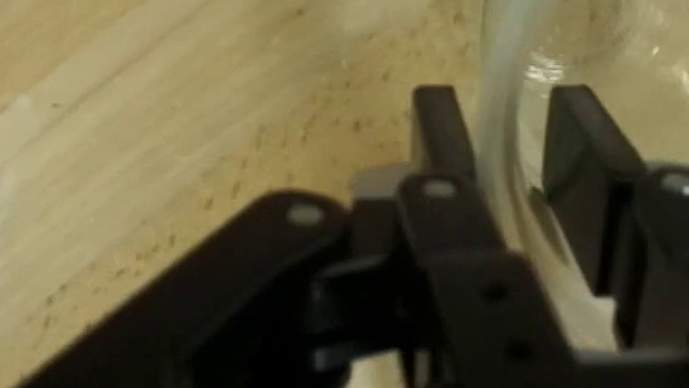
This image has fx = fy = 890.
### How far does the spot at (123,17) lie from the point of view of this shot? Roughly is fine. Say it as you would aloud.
eight inches

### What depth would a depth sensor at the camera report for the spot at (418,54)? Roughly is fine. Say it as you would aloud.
nine inches

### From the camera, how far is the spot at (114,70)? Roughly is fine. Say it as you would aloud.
eight inches

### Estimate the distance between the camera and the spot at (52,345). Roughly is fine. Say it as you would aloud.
nine inches

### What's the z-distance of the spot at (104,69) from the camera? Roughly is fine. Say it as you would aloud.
eight inches

